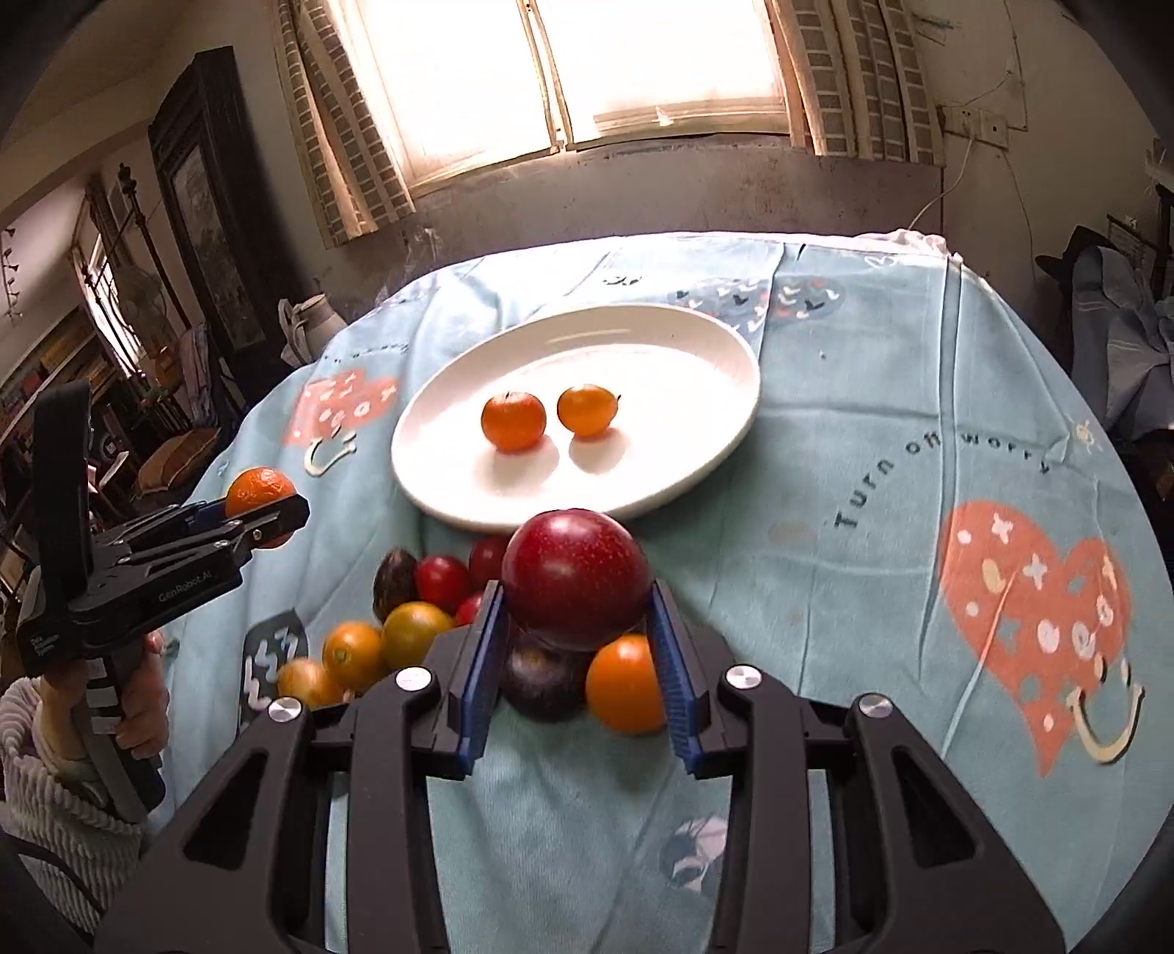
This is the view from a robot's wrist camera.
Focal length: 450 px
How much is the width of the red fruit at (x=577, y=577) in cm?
3.7 centimeters
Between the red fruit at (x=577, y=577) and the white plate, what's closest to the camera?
The red fruit, I think.
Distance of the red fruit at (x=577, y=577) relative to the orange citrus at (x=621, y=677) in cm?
They're about 7.5 centimeters apart.
